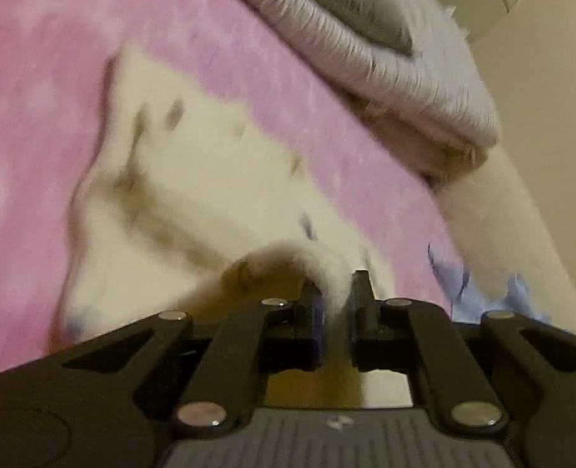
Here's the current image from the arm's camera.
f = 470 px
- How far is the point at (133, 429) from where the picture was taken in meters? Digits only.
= 0.061
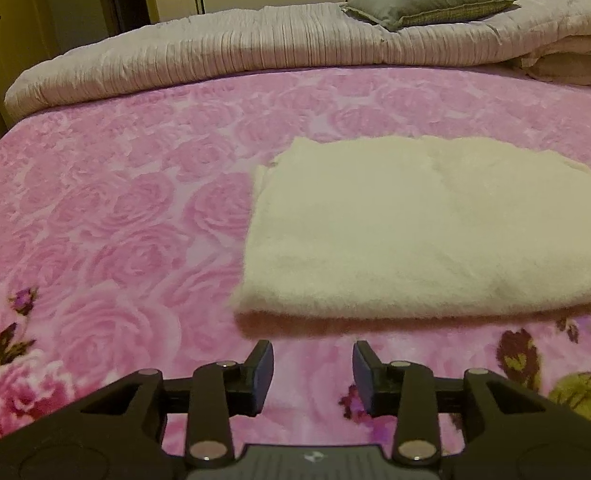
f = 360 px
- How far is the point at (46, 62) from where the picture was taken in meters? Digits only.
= 0.806
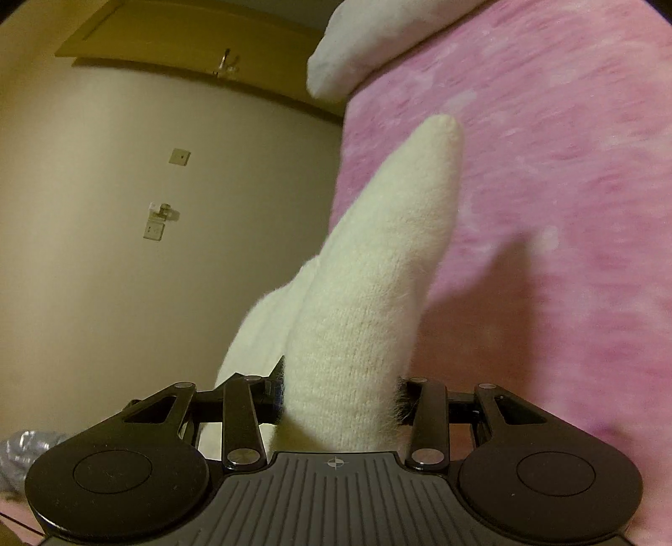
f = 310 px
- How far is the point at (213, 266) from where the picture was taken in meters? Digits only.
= 1.234
